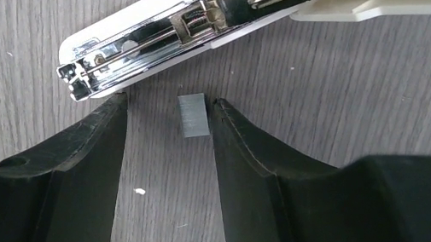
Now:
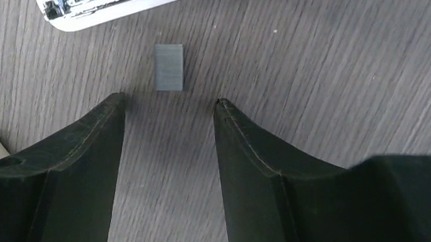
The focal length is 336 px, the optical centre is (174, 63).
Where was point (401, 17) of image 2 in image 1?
[422, 36]
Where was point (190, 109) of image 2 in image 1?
hidden
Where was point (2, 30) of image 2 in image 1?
[39, 101]
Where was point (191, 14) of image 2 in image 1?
[208, 64]
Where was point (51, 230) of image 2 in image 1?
on the gripper
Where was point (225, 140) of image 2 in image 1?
on the gripper
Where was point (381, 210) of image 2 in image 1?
on the gripper
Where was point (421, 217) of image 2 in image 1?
on the gripper
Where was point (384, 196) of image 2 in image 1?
on the gripper
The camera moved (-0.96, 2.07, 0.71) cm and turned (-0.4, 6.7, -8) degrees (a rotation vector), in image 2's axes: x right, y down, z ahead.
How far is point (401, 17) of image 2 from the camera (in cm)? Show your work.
Same point in image 1: (422, 36)
Lens distortion: small
Corrected for the turn = (422, 36) rotated by (0.4, -6.7, 8) degrees = (367, 65)
Disparity in y = 65 - 17 = 48 px
Pixels from centre = 65 - 63 = 2 px
Depth = (focal length * move down - pixels from centre * move ahead) / disparity = (336 * 2.07 - 2 * 0.71) / 48 = (695.52 - 1.42) / 48 = 694.1 / 48 = 14.5 cm
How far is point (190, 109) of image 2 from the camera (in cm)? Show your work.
Same point in image 1: hidden, so can't triangulate
Depth ~ 15.3 cm
